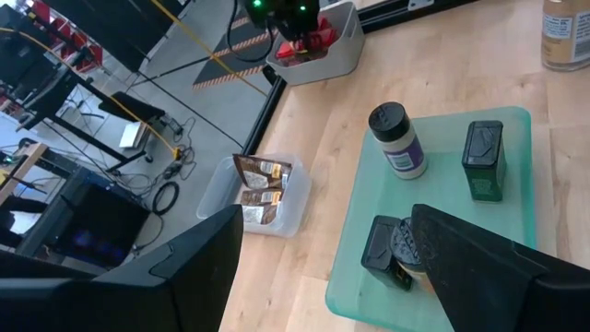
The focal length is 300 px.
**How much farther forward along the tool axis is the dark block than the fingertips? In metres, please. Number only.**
0.184

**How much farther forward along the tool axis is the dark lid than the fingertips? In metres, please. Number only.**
0.243

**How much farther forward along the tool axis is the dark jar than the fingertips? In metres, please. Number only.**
0.139

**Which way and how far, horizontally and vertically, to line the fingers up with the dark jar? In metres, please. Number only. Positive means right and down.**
(0.081, 0.114)

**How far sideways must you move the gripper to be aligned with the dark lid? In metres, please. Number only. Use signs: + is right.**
0.104

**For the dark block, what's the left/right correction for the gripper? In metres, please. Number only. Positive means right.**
0.175

